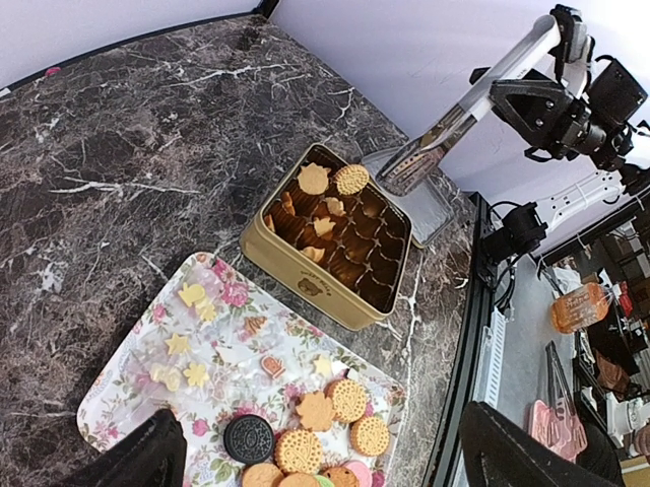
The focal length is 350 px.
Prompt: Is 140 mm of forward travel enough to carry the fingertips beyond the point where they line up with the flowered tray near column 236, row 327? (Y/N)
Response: N

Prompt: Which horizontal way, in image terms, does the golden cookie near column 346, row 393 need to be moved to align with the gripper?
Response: left

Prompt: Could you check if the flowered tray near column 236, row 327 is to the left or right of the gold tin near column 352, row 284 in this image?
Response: left

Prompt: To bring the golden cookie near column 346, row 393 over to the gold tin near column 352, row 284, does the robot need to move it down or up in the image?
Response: up

